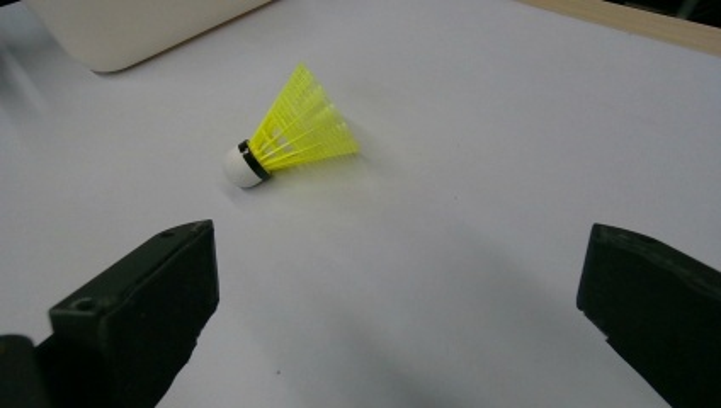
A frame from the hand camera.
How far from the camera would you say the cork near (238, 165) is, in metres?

Estimated at 0.221 metres.

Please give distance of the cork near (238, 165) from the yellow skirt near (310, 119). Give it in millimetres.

roughly 52 millimetres

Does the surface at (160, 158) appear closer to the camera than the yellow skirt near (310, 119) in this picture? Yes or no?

No.

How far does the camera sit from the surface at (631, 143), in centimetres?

That's 23.0 centimetres.

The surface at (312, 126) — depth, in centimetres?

21.2 centimetres or so.

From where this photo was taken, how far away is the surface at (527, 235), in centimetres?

It's roughly 19.7 centimetres from the lens.

